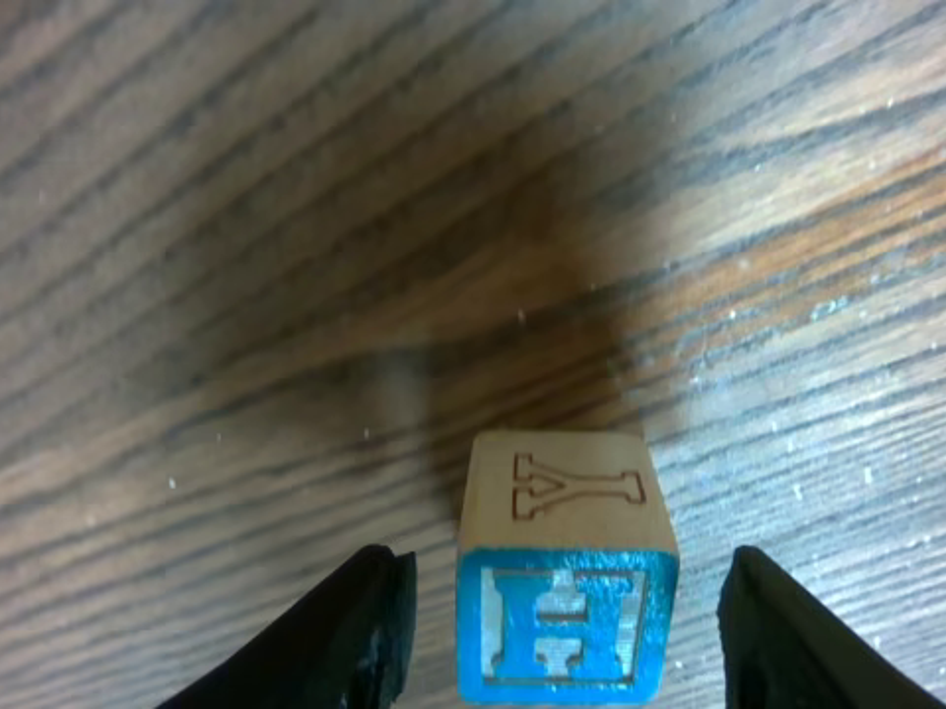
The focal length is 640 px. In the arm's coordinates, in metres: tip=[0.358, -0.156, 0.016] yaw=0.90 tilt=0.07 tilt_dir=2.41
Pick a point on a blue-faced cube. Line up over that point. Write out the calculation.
Blue-faced cube: pixel (568, 568)
Going straight down, the gripper lands at: (539, 582)
Gap right in the image ≈ 0.004 m
Gap up in the image ≈ 0.007 m
Image right, in the arm's axes = (cos(yaw), sin(yaw)) = (cos(0.90), sin(0.90)) = (0.622, 0.783)
Image up, in the arm's axes = (-sin(yaw), cos(yaw)) = (-0.783, 0.622)
Move = gap right × image right + gap up × image up = 0.004 × (0.622, 0.783) + 0.007 × (-0.783, 0.622) = (-0.003, 0.007) m
Target = tip + move = (0.358, -0.156) + (-0.003, 0.007) = (0.355, -0.149) m
Length of the move = √((-0.003)² + 0.007²) = 0.008 m
Already lined up (within 0.02 m)? 0.008 < 0.02, so yes
